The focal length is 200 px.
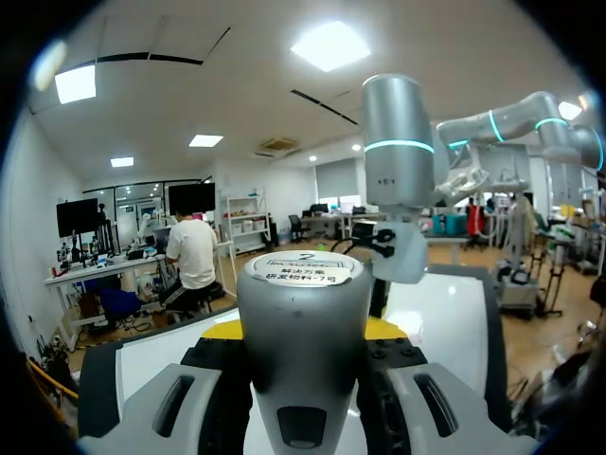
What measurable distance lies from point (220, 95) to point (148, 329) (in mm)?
2957

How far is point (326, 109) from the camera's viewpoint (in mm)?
2814

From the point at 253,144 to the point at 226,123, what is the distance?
1.25m

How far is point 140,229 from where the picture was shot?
216.5cm

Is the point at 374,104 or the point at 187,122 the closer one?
the point at 374,104

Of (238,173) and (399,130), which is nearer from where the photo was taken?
(399,130)

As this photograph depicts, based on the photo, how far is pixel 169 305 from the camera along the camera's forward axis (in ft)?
4.68

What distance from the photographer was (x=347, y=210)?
18.680ft

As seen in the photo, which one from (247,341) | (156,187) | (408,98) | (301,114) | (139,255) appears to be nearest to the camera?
(247,341)

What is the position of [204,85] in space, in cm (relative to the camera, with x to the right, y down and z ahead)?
(-127.0, -181.9, 169.5)

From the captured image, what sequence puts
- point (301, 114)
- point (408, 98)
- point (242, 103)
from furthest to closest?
point (301, 114) → point (242, 103) → point (408, 98)

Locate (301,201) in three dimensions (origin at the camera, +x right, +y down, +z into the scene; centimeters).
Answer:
(-20.0, -102.4, 612.4)

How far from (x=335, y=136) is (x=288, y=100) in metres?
1.83

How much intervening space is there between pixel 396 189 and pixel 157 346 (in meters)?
0.54

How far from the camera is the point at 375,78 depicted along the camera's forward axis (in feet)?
0.66

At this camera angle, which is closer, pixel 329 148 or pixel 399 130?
pixel 399 130

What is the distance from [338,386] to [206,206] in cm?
255.8

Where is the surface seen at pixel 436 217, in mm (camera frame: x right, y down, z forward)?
(1074, -143, 1423)

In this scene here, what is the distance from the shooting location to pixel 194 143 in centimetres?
324.9

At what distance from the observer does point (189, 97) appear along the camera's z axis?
1.84 metres

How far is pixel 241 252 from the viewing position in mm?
4933

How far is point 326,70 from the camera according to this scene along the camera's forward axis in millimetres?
1681

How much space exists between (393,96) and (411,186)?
0.390 ft
